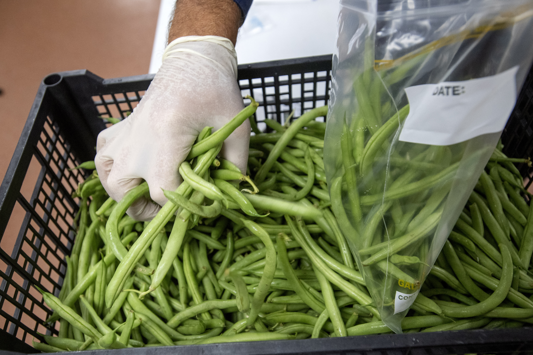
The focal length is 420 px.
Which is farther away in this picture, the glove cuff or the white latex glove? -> The glove cuff
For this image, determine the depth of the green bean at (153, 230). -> ~279 mm
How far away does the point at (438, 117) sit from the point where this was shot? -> ~214 mm
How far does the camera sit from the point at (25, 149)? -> ~330 mm
